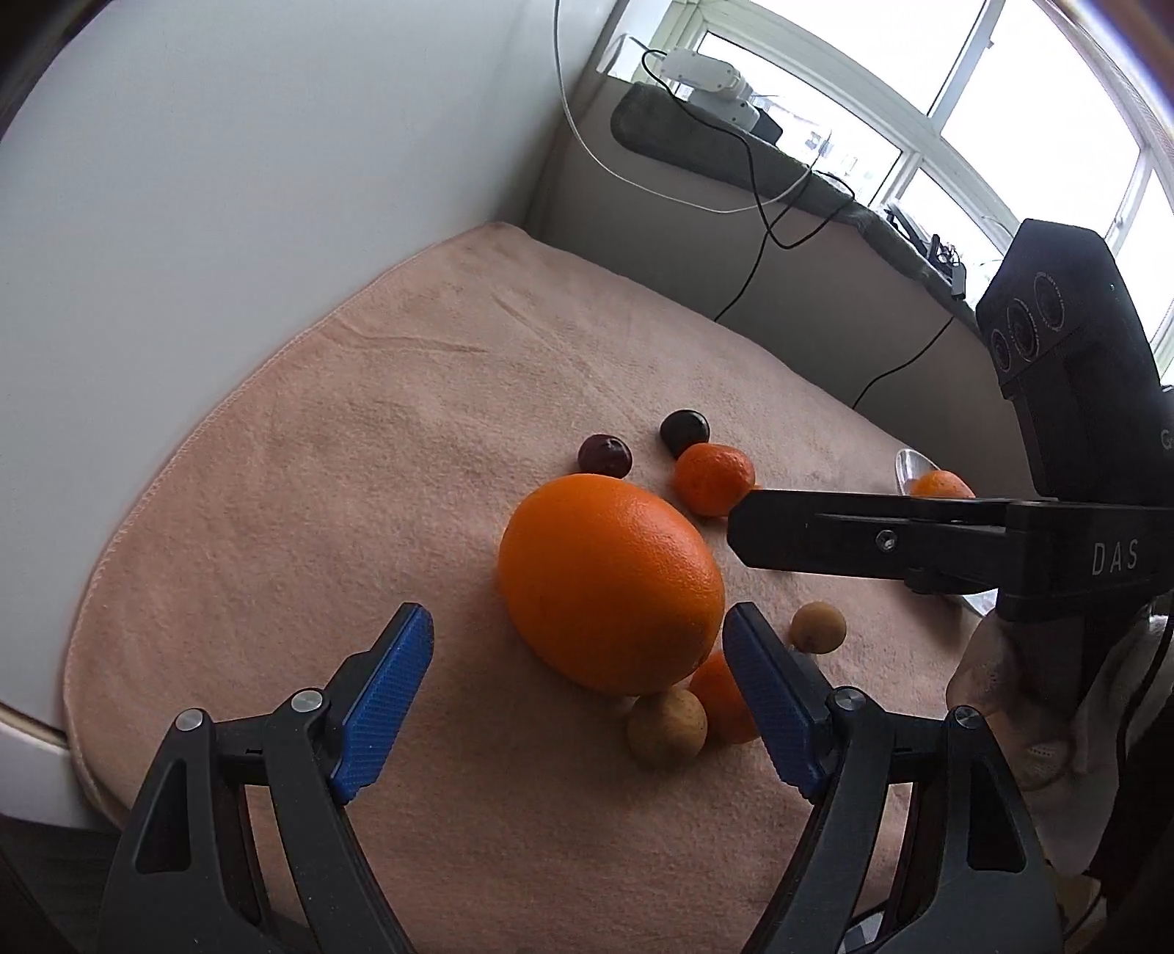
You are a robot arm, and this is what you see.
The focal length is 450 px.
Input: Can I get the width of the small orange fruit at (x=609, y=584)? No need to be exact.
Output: The small orange fruit at (x=609, y=584) is approximately 7cm in width.
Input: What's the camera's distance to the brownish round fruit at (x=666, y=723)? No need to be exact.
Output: The camera is separated from the brownish round fruit at (x=666, y=723) by 12cm.
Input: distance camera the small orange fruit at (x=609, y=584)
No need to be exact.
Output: Measured from the camera, the small orange fruit at (x=609, y=584) is 11cm away.
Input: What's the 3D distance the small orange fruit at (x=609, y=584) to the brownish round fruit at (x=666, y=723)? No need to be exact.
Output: The distance separating the small orange fruit at (x=609, y=584) and the brownish round fruit at (x=666, y=723) is roughly 5cm.
